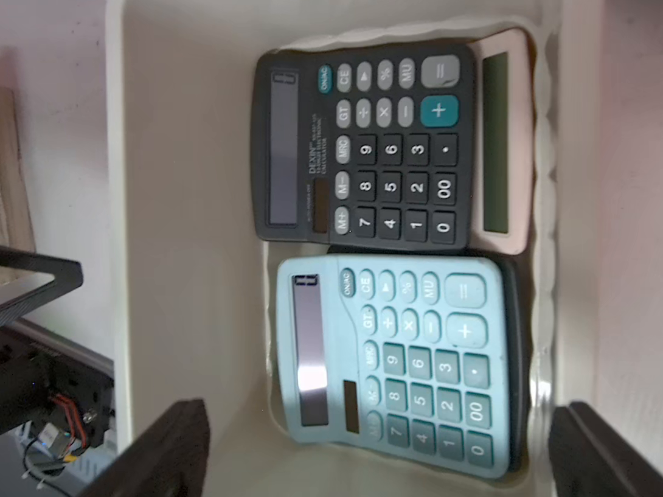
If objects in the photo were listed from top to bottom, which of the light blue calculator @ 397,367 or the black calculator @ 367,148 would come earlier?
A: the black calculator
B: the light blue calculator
A
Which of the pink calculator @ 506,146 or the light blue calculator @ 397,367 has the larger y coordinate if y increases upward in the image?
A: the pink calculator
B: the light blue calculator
A
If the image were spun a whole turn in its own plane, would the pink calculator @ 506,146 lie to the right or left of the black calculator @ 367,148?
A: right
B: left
A
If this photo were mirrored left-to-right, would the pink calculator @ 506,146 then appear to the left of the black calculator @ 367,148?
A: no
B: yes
B
